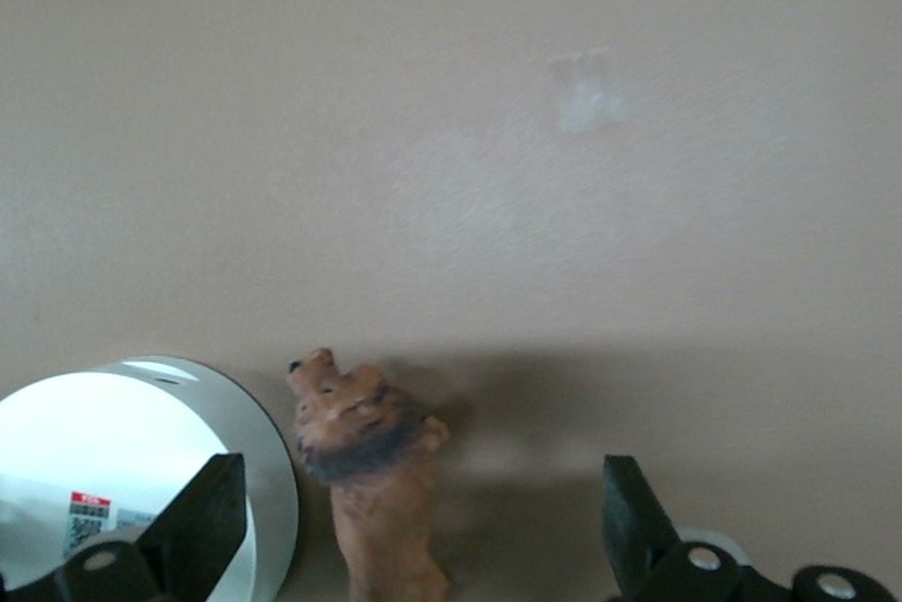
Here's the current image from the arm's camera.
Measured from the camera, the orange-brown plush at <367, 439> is 165 mm away.
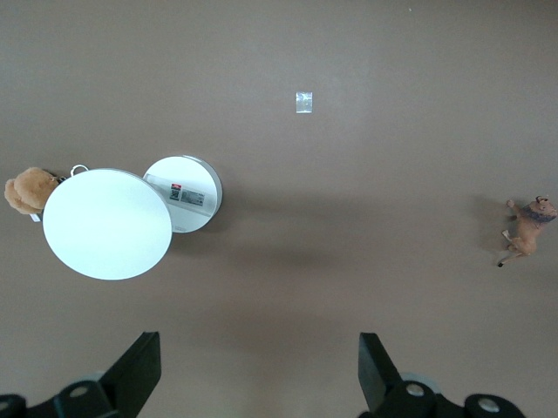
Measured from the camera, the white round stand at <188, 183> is 510 mm away.
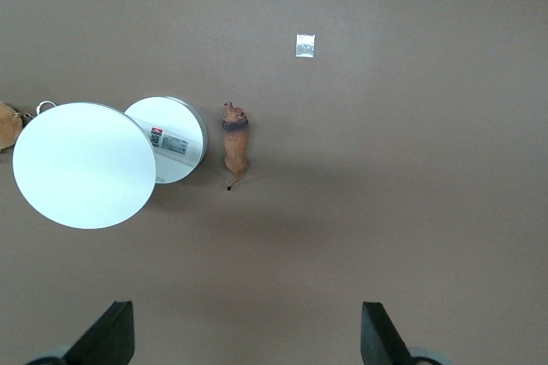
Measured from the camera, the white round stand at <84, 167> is 338 mm away.
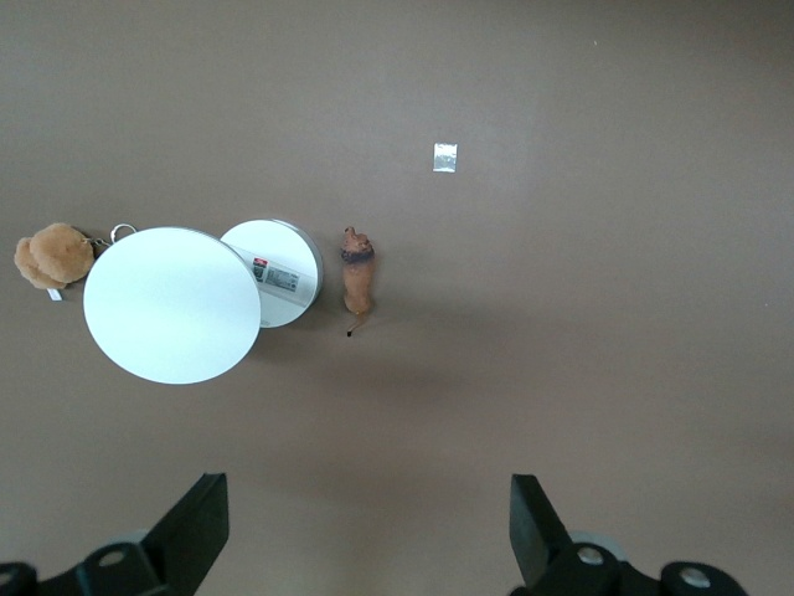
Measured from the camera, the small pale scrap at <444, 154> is 526 mm away.
